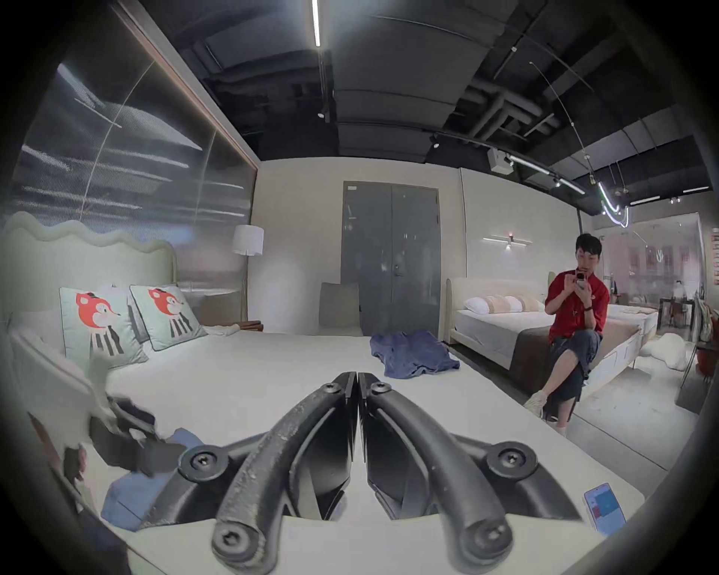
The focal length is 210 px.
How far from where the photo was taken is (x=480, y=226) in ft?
9.596

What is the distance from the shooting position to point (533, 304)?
2404 mm

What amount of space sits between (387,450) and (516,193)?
4446 millimetres

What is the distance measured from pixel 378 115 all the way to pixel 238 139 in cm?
178.1

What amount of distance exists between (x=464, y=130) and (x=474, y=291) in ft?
9.015

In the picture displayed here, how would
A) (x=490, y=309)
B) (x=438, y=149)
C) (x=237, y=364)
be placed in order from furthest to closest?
(x=438, y=149) > (x=490, y=309) > (x=237, y=364)

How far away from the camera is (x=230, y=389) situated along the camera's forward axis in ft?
1.786

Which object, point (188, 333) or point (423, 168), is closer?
point (188, 333)

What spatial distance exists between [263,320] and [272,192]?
1.868 metres

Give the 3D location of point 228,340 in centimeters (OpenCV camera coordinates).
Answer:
(-75.2, 30.0, 105.5)

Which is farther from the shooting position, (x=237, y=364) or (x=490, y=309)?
(x=490, y=309)

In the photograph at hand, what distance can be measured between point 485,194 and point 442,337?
8.073 ft

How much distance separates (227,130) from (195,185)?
2.933 ft

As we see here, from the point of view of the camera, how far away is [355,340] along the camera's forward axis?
4.037 ft

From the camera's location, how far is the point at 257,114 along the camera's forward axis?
2.563m

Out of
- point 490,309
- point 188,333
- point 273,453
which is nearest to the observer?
point 273,453

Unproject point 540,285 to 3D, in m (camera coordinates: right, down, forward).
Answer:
(3.333, -0.047, 2.973)

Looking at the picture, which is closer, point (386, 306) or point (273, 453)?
point (273, 453)

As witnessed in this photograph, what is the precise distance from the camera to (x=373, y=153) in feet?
9.057

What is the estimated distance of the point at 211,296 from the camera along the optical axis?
1.954 meters

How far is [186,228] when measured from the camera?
1.483m

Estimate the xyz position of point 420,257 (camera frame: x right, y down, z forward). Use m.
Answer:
(0.872, -0.437, 2.935)

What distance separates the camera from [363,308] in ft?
9.569
